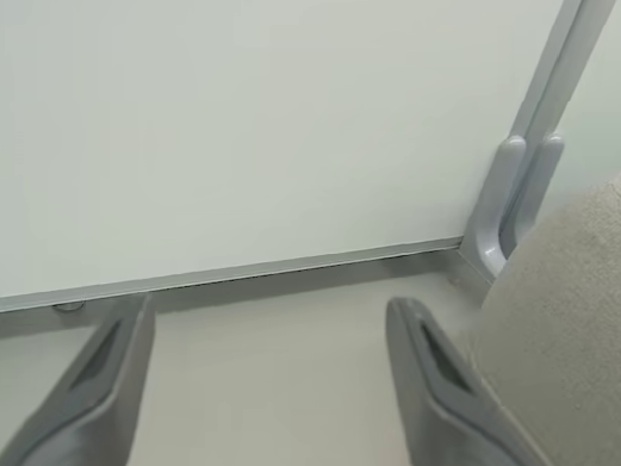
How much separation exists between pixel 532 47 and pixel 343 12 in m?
0.260

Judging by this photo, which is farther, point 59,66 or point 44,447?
point 59,66

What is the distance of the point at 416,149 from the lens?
0.723 metres

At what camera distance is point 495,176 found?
0.799m

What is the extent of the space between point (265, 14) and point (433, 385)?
514mm

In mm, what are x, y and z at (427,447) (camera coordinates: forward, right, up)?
(84, 17, -31)

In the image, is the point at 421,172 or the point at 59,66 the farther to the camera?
the point at 421,172

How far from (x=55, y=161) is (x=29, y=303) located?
0.575 ft

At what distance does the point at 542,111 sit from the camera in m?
0.784

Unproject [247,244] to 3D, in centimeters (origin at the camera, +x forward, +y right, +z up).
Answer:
(69.5, -7.5, -1.4)

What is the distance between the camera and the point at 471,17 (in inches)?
25.51

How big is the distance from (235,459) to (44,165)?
34.5cm

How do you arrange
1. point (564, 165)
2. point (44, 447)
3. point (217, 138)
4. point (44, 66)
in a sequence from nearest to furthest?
point (44, 447) → point (44, 66) → point (217, 138) → point (564, 165)

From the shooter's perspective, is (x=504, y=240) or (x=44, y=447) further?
(x=504, y=240)

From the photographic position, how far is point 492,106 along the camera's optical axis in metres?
0.738

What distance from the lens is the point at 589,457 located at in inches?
18.15

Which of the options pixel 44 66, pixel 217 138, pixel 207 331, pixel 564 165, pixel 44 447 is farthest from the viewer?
pixel 564 165

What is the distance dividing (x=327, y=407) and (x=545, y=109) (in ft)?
1.541

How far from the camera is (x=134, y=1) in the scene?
48.6 cm

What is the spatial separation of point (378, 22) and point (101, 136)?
0.966 ft

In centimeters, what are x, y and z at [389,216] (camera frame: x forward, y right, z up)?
(77.0, 10.2, 2.1)

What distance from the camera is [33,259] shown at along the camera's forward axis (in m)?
0.576

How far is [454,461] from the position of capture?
7.8 cm
